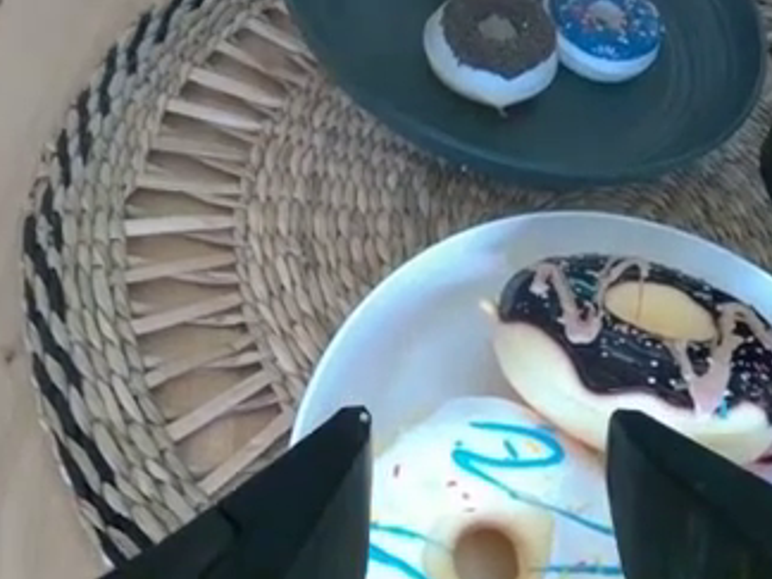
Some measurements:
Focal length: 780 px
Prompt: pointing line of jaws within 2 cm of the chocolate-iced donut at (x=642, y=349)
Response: no

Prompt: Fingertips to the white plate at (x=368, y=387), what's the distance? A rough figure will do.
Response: approx. 11 cm

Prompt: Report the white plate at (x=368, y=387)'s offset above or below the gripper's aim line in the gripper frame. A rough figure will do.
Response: down: 4 cm

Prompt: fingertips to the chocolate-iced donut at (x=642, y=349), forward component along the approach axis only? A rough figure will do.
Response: approx. 8 cm

